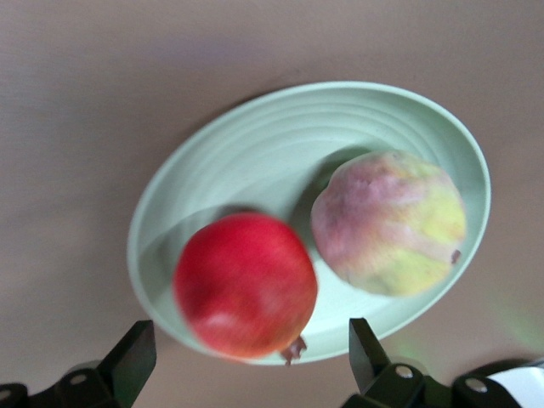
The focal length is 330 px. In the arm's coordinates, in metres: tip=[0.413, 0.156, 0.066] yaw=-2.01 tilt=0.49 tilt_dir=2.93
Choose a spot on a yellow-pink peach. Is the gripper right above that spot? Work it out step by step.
Yellow-pink peach: pixel (389, 223)
Where the gripper would land: (252, 325)
Gap right in the picture ≈ 0.064 m
Gap up in the picture ≈ 0.052 m
Picture right, in the arm's axes = (cos(yaw), sin(yaw)) = (cos(-2.01), sin(-2.01)) = (-0.425, -0.905)
Picture up, in the arm's axes = (-sin(yaw), cos(yaw)) = (0.905, -0.425)
Move = gap right × picture right + gap up × picture up = 0.064 × (-0.425, -0.905) + 0.052 × (0.905, -0.425) = (0.020, -0.080) m
New position = tip + move = (0.413, 0.156) + (0.020, -0.080) = (0.433, 0.076) m
Distance to move = √(0.020² + (-0.080)²) = 0.082 m
Lined up (within 0.02 m)? 0.082 ≥ 0.02, so no
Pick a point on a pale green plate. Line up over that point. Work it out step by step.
Pale green plate: pixel (255, 161)
Where the gripper would land: (252, 325)
Gap right in the picture ≈ 0.009 m
Gap up in the picture ≈ 0.058 m
Picture right, in the arm's axes = (cos(yaw), sin(yaw)) = (cos(-2.01), sin(-2.01)) = (-0.425, -0.905)
Picture up, in the arm's axes = (-sin(yaw), cos(yaw)) = (0.905, -0.425)
Move = gap right × picture right + gap up × picture up = 0.009 × (-0.425, -0.905) + 0.058 × (0.905, -0.425) = (0.049, -0.033) m
New position = tip + move = (0.413, 0.156) + (0.049, -0.033) = (0.462, 0.123) m
Distance to move = √(0.049² + (-0.033)²) = 0.059 m
Already lined up (within 0.02 m)? 0.059 ≥ 0.02, so no
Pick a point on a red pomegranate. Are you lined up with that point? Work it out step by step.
Red pomegranate: pixel (245, 285)
Where the gripper would land: (252, 325)
Gap right in the picture ≈ -0.002 m
Gap up in the picture ≈ 0.028 m
Picture right, in the arm's axes = (cos(yaw), sin(yaw)) = (cos(-2.01), sin(-2.01)) = (-0.425, -0.905)
Picture up, in the arm's axes = (-sin(yaw), cos(yaw)) = (0.905, -0.425)
Move = gap right × picture right + gap up × picture up = -0.002 × (-0.425, -0.905) + 0.028 × (0.905, -0.425) = (0.026, -0.010) m
New position = tip + move = (0.413, 0.156) + (0.026, -0.010) = (0.439, 0.146) m
Distance to move = √(0.026² + (-0.010)²) = 0.028 m
Lined up (within 0.02 m)? 0.028 ≥ 0.02, so no
